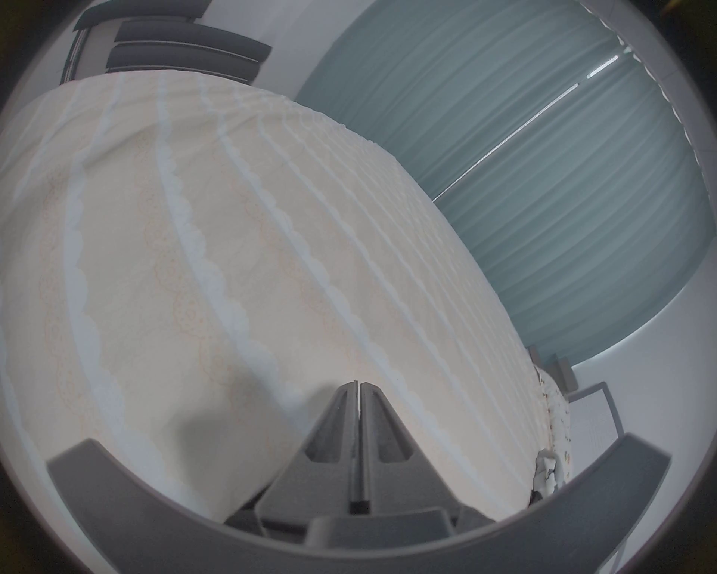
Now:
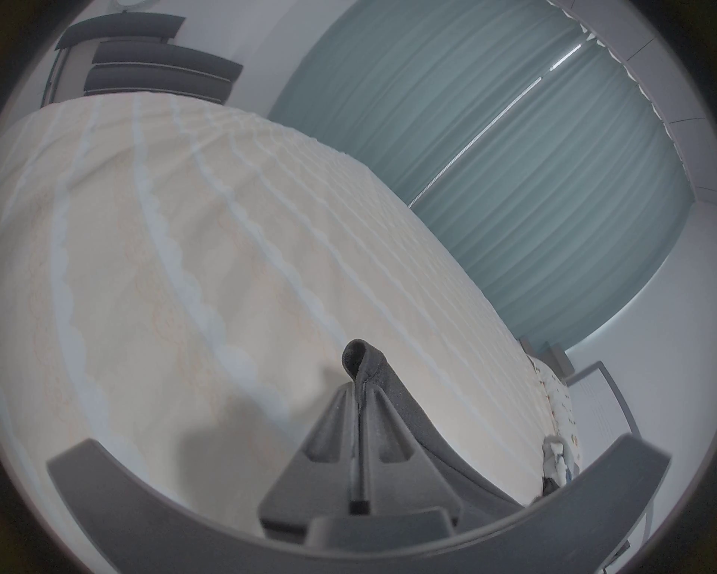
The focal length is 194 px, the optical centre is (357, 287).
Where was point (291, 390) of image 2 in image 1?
[312, 390]
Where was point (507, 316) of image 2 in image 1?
[520, 324]
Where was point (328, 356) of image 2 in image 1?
[350, 358]
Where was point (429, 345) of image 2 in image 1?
[445, 350]
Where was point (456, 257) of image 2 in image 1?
[476, 259]
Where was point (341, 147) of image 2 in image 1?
[368, 136]
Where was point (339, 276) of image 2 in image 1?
[364, 273]
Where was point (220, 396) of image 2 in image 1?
[241, 394]
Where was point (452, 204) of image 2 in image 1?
[477, 204]
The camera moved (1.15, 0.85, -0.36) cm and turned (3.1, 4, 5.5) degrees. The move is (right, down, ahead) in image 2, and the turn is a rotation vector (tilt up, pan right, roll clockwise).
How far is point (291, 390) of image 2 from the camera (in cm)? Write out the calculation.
Same point in image 1: (312, 390)
Lens distortion: too large to triangulate
Estimated depth ≈ 10.6 cm
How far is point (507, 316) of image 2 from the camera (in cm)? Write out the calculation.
Same point in image 1: (520, 324)
Lens distortion: too large to triangulate
Estimated depth ≈ 122.9 cm
